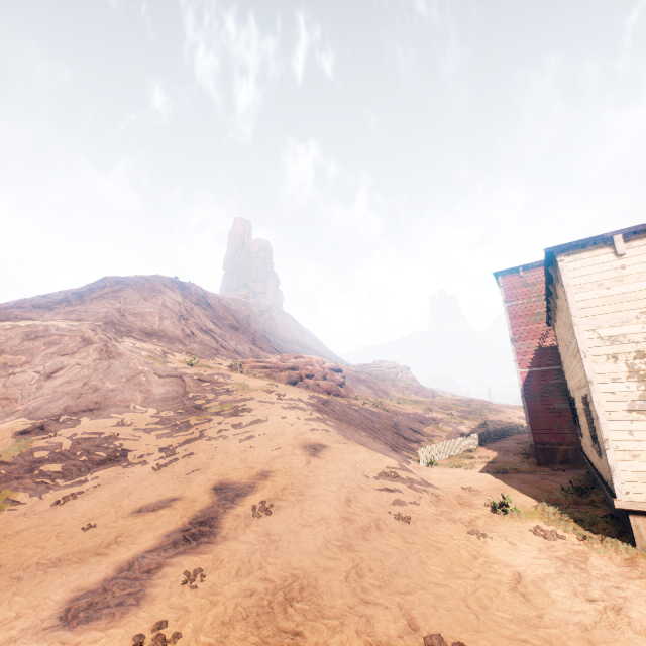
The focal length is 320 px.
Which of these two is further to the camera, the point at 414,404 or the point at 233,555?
the point at 414,404

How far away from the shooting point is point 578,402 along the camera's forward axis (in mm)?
11492

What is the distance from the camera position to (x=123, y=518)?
871cm

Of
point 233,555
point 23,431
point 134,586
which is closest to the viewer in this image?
point 134,586

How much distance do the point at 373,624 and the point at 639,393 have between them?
24.5 ft

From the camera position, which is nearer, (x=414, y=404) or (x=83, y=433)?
(x=83, y=433)

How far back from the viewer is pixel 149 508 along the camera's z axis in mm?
9055

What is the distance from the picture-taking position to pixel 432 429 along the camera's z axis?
31609 millimetres

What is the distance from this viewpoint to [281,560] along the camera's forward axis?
6.33m

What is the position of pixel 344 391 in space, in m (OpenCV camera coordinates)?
(2.35, 7.39, 35.03)

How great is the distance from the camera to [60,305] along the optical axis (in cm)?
3447

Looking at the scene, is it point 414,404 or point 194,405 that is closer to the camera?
point 194,405

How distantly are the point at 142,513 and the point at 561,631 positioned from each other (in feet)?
30.7

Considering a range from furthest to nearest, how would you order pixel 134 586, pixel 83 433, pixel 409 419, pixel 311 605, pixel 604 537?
1. pixel 409 419
2. pixel 83 433
3. pixel 604 537
4. pixel 134 586
5. pixel 311 605

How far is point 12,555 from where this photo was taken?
7.34 m

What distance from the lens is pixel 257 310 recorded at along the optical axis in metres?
73.9

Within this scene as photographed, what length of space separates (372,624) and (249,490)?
583cm

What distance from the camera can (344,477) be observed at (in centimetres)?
1043

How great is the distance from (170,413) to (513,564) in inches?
639

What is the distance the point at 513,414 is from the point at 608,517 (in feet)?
159

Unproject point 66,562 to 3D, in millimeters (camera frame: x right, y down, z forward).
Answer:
(-5393, 5033, 6781)

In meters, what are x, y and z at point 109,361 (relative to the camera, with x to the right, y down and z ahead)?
(-14.54, 2.65, 22.00)

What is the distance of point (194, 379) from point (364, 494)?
15.4 metres
